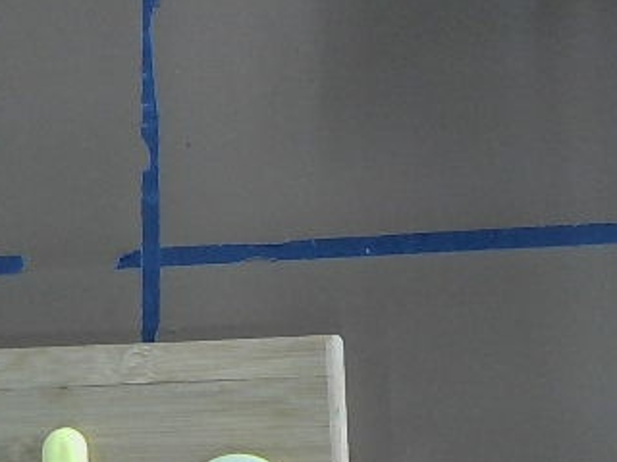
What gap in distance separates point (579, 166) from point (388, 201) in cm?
9.2

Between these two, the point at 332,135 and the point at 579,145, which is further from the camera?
the point at 332,135

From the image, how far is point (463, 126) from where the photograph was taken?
1.395 ft

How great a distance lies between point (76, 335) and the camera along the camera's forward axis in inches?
18.59

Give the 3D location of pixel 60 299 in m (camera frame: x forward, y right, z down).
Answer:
(0.476, -0.128, 0.035)

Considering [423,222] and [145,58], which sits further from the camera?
[145,58]

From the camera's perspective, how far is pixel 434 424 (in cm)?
41.9

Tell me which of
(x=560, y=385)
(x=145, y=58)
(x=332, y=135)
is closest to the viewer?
(x=560, y=385)

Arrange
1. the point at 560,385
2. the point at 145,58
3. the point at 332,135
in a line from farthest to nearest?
the point at 145,58 → the point at 332,135 → the point at 560,385

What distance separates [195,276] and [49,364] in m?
0.083

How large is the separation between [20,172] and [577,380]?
306 millimetres

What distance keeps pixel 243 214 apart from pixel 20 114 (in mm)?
140

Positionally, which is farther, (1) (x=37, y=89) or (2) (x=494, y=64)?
(1) (x=37, y=89)

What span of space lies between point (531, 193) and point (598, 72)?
0.066 meters

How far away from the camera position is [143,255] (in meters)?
0.465

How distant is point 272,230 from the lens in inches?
17.62

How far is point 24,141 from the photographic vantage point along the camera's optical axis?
48.9 centimetres

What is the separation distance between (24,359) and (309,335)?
0.144 meters

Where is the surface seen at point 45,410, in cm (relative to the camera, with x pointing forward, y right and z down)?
(45.6, -12.9, 8.8)

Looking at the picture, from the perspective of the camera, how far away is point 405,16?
0.437 metres

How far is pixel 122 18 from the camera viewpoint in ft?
1.571

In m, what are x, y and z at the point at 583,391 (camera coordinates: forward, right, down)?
(0.402, 0.125, 0.073)

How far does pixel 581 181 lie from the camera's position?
16.08 inches
